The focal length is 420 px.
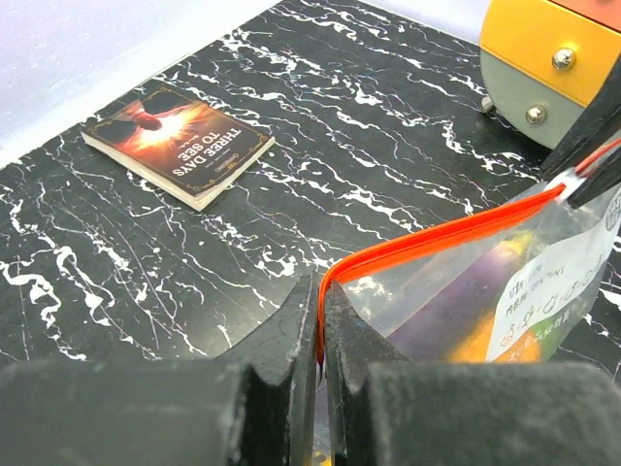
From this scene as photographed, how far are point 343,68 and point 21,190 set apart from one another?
0.474m

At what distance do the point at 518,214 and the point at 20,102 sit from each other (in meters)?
0.618

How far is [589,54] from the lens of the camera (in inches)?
16.37

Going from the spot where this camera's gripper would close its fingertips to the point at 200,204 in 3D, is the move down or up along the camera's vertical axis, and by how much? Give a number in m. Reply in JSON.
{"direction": "up", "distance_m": 0.053}

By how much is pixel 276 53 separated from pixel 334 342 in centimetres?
67.3

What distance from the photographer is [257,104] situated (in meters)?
0.608

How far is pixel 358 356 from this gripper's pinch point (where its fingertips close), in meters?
0.069

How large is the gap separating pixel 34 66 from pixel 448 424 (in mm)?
665

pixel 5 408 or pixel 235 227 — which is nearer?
pixel 5 408

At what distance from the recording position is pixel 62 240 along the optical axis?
0.476 metres

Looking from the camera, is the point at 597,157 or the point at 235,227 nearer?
the point at 597,157

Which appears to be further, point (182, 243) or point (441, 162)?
point (441, 162)

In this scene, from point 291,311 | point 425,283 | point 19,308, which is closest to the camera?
point 291,311

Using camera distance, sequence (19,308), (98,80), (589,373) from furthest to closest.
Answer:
(98,80) > (19,308) > (589,373)

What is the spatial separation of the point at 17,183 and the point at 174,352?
0.321 m

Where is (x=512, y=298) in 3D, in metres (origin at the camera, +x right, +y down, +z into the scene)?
(0.094, 0.030, 0.190)

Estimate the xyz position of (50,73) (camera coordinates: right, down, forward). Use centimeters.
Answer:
(-34.1, -21.0, 56.1)

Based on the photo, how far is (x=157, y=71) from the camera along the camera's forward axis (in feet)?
2.167

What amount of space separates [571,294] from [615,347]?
0.236 m

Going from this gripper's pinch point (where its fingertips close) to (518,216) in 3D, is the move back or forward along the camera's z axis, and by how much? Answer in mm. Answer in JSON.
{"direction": "forward", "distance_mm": 19}

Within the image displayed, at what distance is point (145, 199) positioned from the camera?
1.666 ft

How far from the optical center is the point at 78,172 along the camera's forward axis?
538 millimetres

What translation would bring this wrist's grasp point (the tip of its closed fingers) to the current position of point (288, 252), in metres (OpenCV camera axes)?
(-0.027, 0.002, 0.310)

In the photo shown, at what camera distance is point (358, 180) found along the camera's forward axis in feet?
1.705

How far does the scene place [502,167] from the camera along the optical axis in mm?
529

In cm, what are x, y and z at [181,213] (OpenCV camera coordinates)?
(-14.9, -2.3, 49.4)

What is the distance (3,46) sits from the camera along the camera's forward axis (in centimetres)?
50.6
